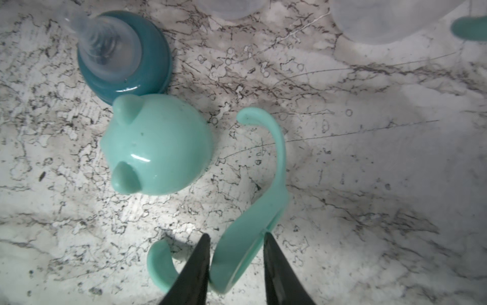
### Where does the mint-topped bottle seen at (124, 52) sit, left or right, with respect to the gripper?
Left

### How far does the hand have to reach forward to get level with the mint-topped bottle seen at (124, 52)? Round it.
0.07 metres

### Am I supposed to move up or down in my camera frame to point at the mint-topped bottle seen at (124, 52)?
Up

